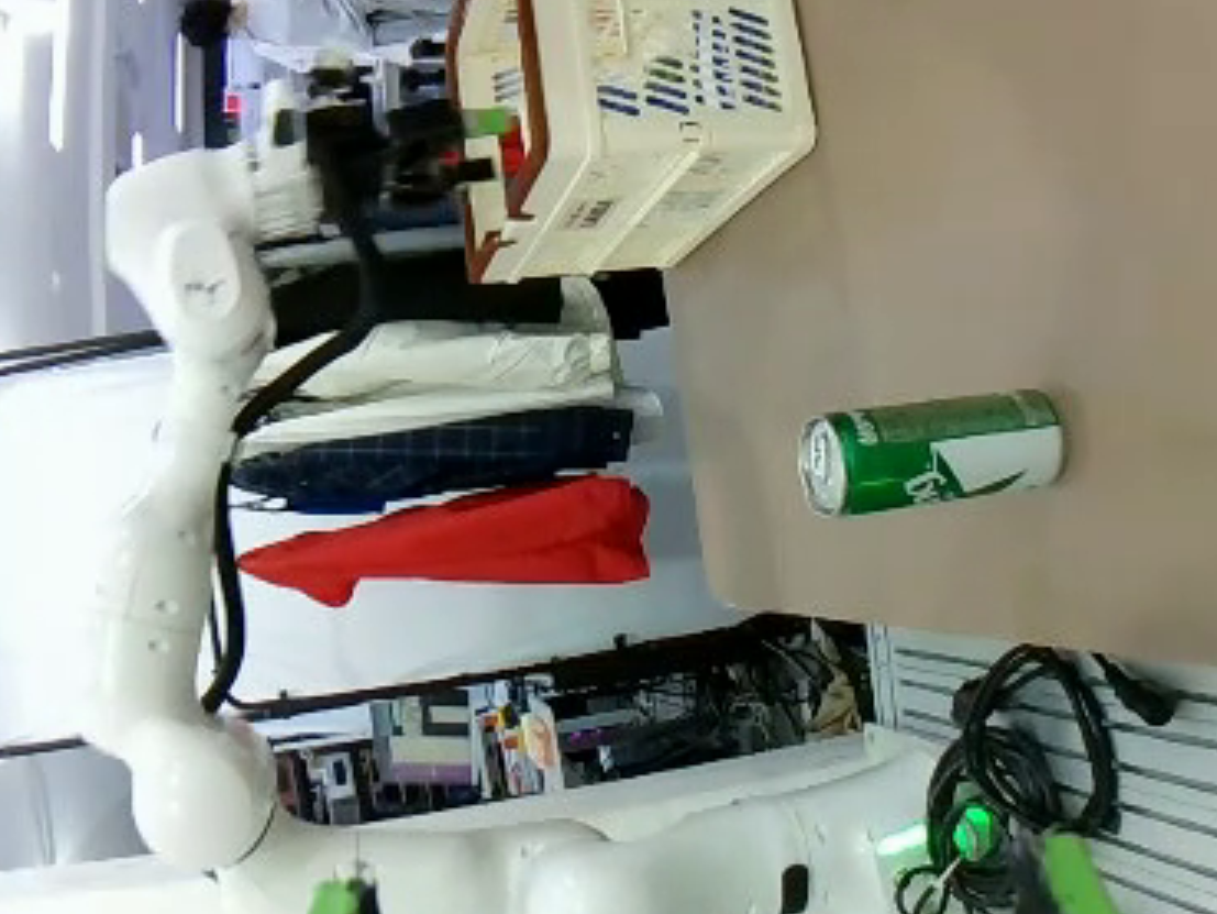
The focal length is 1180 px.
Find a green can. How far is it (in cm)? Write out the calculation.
Pixel: (931, 453)
Opposite edges: (799, 471), (1064, 437)
Size in pixels = √((1064 − 799)² + (471 − 437)²) = 267 px
Actual size ≈ 14.0 cm
Depth = focal length × actual size ÷ size in pixels = 1180 × 14.0 ÷ 267 = 61.9 cm
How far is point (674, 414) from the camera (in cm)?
239.8
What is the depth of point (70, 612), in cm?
247.0
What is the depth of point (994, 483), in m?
0.59
